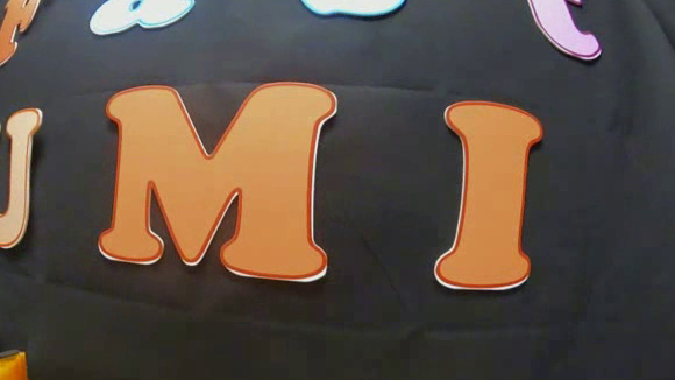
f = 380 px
What's the z-distance of the point at 244,131 from the camera? In centimetres, please.
=> approximately 50.1 cm
How far does the point at 79,275 lie from the point of view of this shot? In centimetres, please.
=> approximately 48.3 cm
Let me know the depth of the point at 503,147. In centimetres, please.
=> approximately 50.9 cm
What depth would a depth sensor at the camera report for the point at 123,287? In centimetres, please.
=> approximately 48.1 cm
